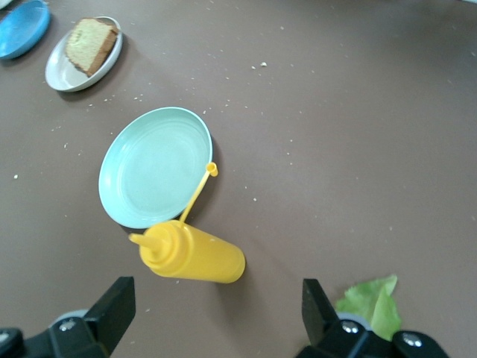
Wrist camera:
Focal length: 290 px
After spinning the image a full circle, would the green lettuce leaf lie left or right of centre? right
Moving the green lettuce leaf the greatest distance sideways to touch a side border, which border, left or right, would it touch? left
Dragging the mint green plate near (x=153, y=168) to the left in the image: toward the centre or away from the centre? away from the centre
